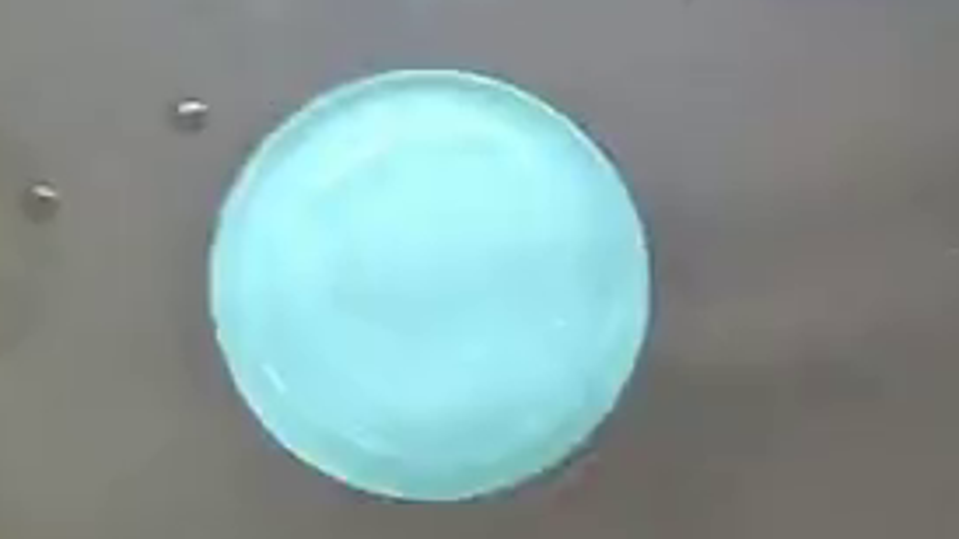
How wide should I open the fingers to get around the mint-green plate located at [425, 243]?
18.5 centimetres
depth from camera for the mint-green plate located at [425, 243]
58.7 centimetres
